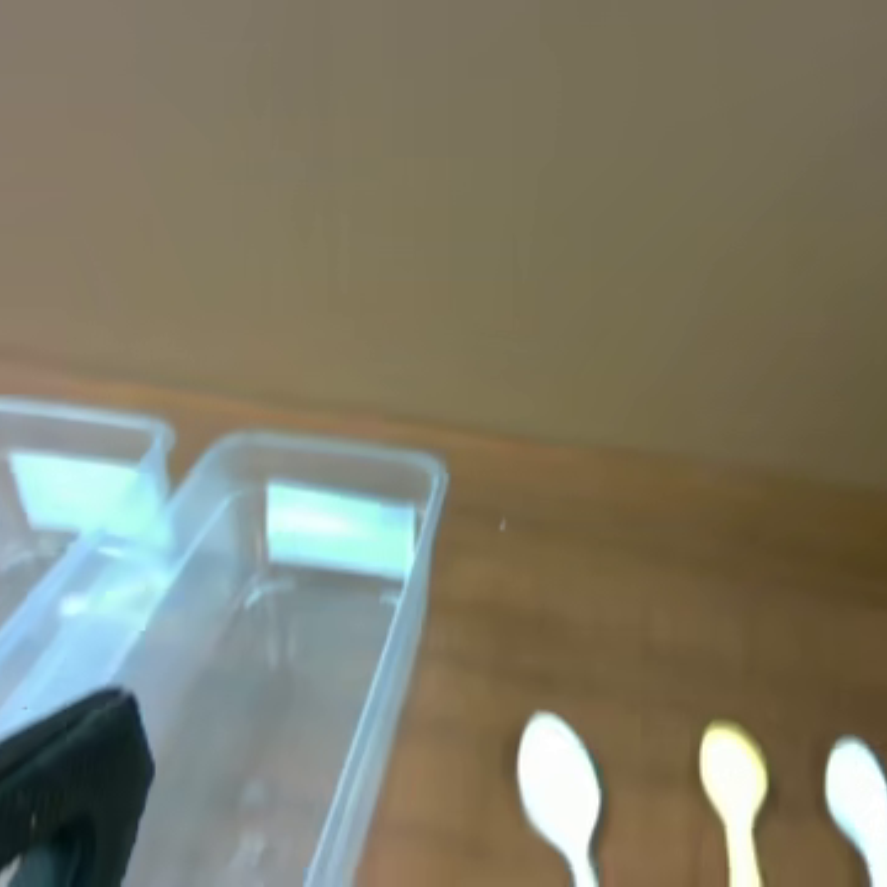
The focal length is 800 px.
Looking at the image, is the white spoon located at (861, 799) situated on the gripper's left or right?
right
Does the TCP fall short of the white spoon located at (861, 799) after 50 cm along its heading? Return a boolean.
false
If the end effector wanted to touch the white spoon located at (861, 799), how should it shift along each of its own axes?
16.0 cm right, then 25.2 cm down, then 21.1 cm forward
